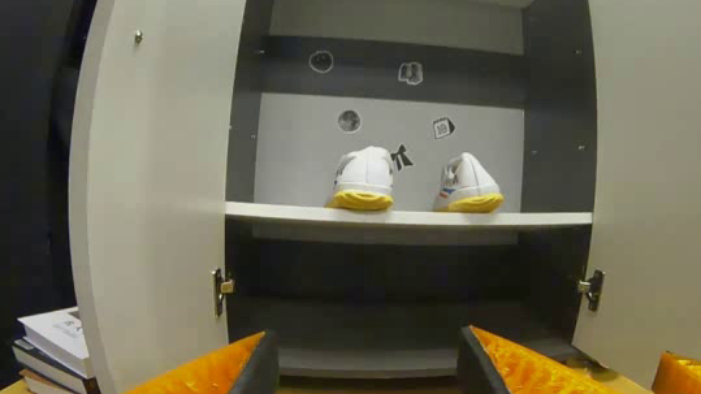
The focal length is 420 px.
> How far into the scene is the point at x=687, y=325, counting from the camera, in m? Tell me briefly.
I'd estimate 0.279 m.
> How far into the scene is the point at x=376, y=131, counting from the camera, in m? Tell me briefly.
I'd estimate 0.713 m.
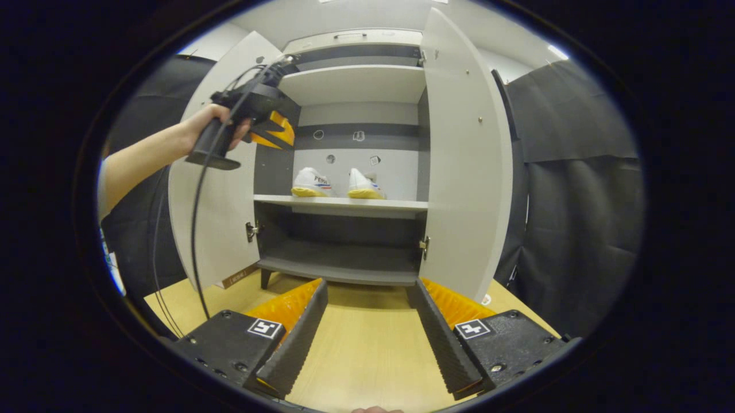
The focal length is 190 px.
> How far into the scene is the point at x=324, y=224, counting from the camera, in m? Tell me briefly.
I'd estimate 0.669 m.
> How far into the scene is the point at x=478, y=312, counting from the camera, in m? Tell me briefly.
I'd estimate 0.080 m.
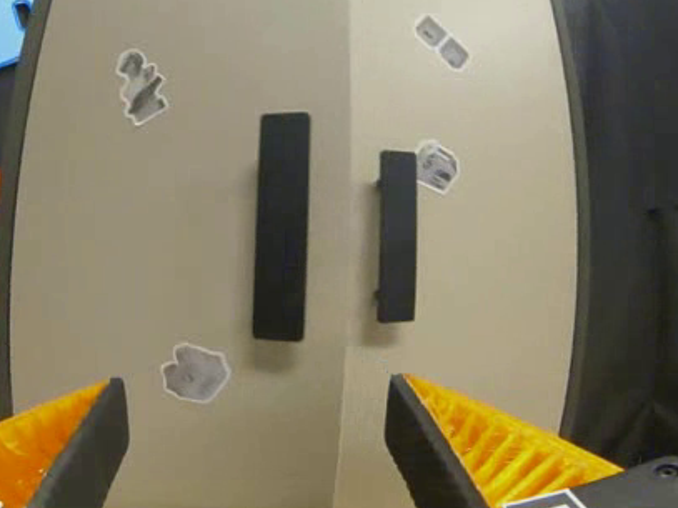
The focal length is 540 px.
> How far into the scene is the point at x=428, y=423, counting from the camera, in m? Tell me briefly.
I'd estimate 0.130 m.
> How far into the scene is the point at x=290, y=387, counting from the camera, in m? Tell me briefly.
I'd estimate 0.339 m.
